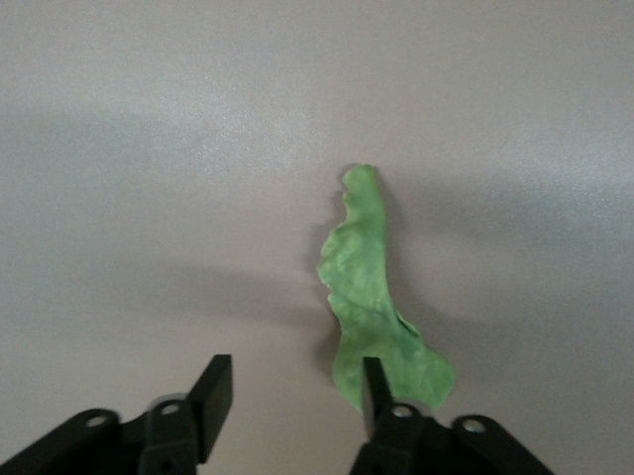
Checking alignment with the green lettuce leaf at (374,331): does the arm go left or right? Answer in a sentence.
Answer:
Relative to the gripper, the green lettuce leaf at (374,331) is on the right.
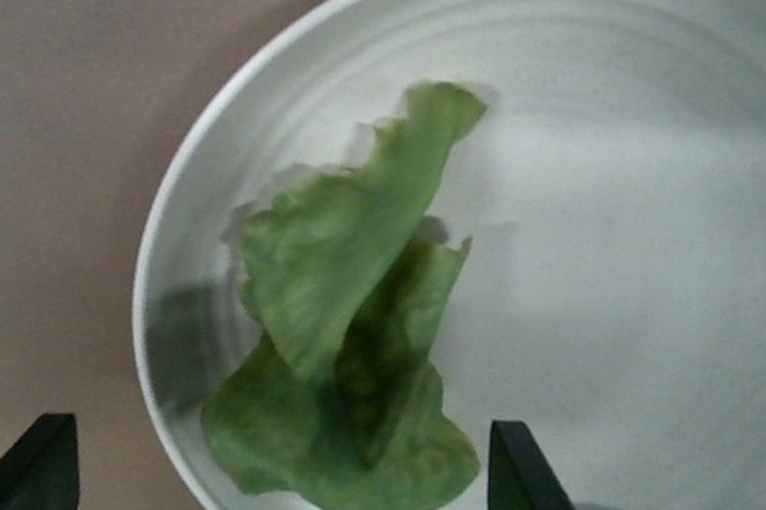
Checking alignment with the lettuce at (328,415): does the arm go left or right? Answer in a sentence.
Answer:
Relative to the gripper, the lettuce at (328,415) is on the right.
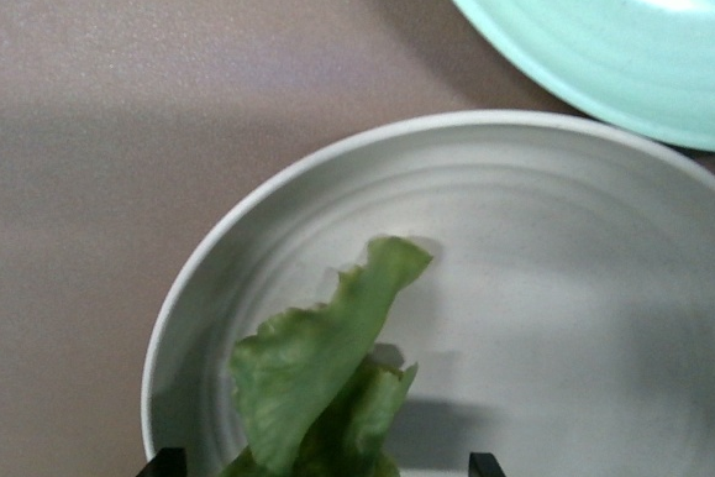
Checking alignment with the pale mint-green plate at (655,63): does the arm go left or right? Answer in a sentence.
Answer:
Relative to the gripper, the pale mint-green plate at (655,63) is on the right.
